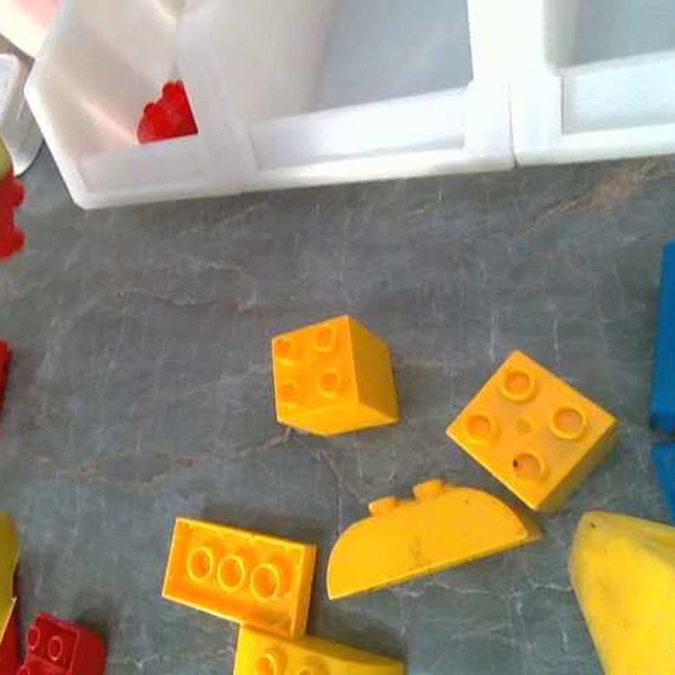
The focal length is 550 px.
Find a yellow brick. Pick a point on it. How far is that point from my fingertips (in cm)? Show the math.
Where the fingertips would meet: pixel (296, 539), depth ≈ 9.3 cm
Yellow brick: pixel (528, 428), depth ≈ 14.9 cm
Forward = object depth − fingertip depth = 14.9 − 9.3 = 5.6 cm
Right of the fingertips ≈ 6.3 cm
Down from the fingertips ≈ -0.9 cm
Total distance = √(forward² + right² + down²) = √(5.6² + 6.3² + (-0.9)²) = 8.5 cm
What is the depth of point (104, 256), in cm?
33.9
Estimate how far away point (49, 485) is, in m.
0.301
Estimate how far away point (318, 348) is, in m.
0.187
